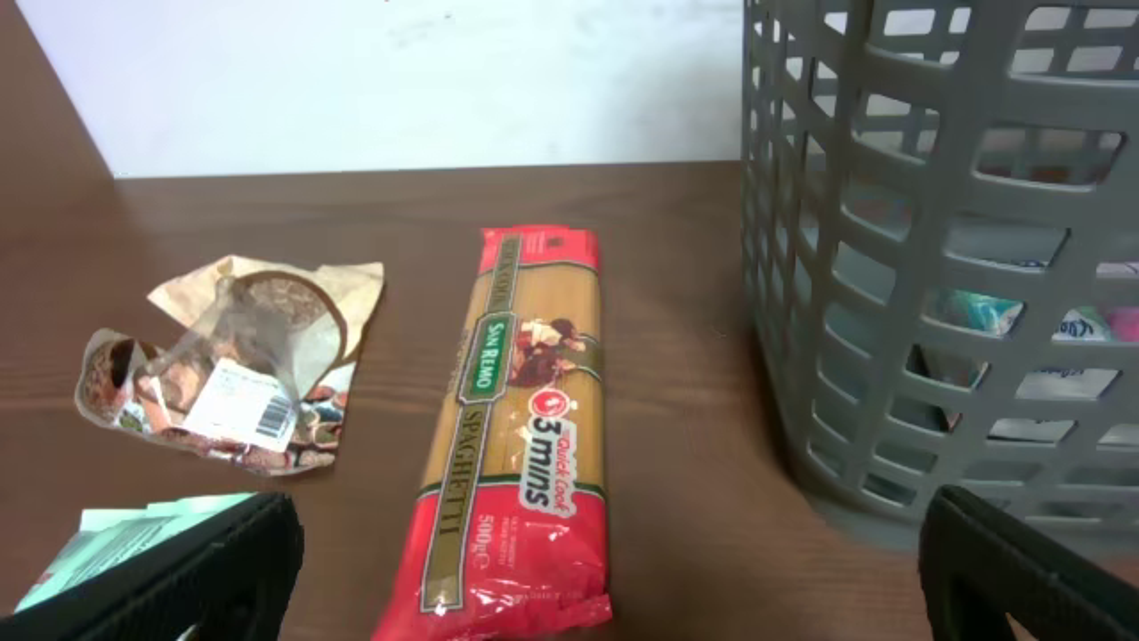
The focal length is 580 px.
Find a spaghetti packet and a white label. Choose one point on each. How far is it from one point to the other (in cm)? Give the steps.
Spaghetti packet: pixel (504, 567), depth ≈ 22.5 cm
White label: pixel (242, 412), depth ≈ 30.6 cm
Offset across the image ≈ 15.7 cm
Depth offset = 30.6 − 22.5 = 8.1 cm
Distance = √(offset across the image² + depth offset²) = √(15.7² + 8.1²) = 17.7 cm
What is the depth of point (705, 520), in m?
0.27
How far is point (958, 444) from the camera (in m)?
0.20
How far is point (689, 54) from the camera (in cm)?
53.7
